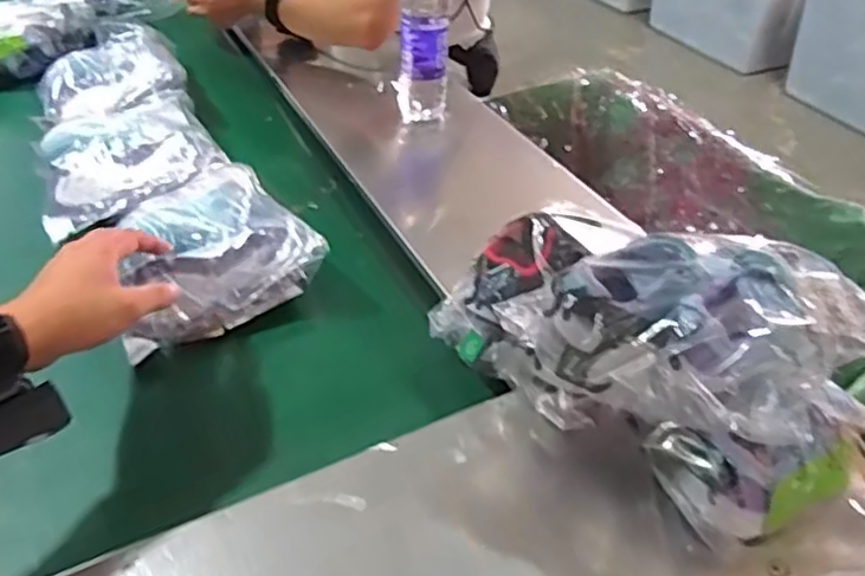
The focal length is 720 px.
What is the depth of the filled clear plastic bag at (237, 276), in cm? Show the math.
Edges: (124, 343), (325, 239)
True size ≈ 22.6 cm
Apparent size = √((325 − 124)² + (343 − 239)²) = 226 px
Depth = focal length × true size ÷ apparent size = 720 × 22.6 ÷ 226 = 72.0 cm
